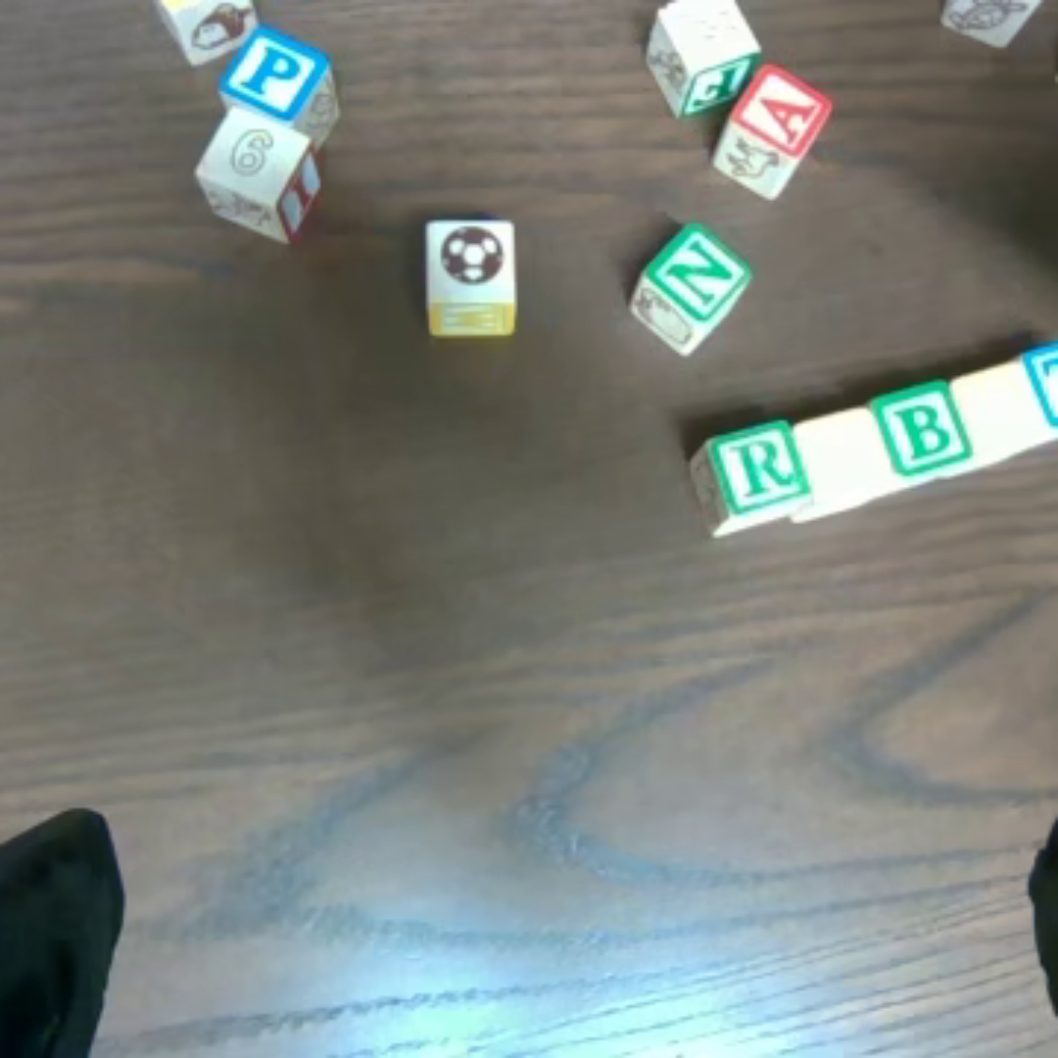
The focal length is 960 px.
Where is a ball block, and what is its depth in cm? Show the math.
Pixel: (257, 171)
Endpoints: (237, 221), (284, 127)
Size in the image = √((284 − 237)² + (221 − 127)²) = 105 px
Actual size ≈ 3.7 cm
Depth = focal length × actual size ÷ size in the image = 960 × 3.7 ÷ 105 = 33.8 cm
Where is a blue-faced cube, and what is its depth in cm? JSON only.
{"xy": [277, 83], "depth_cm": 32.9}
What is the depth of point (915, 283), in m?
0.37
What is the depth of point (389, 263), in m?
0.35
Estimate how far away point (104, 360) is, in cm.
33.6
